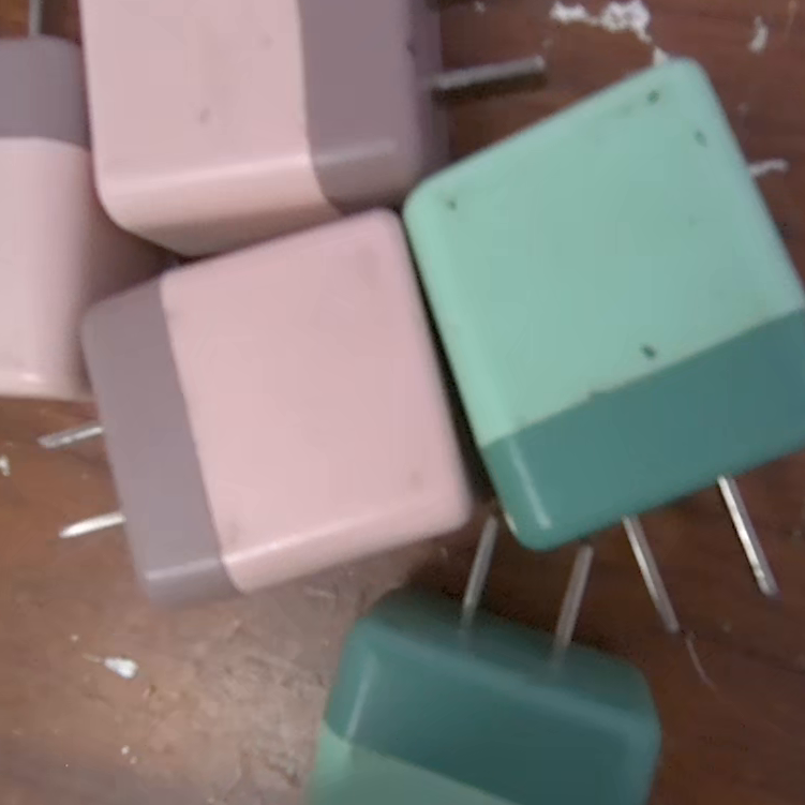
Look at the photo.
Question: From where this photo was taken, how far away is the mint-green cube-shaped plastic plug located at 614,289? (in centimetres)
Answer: 9.1 centimetres

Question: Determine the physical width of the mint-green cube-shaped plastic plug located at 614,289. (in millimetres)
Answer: 43 millimetres

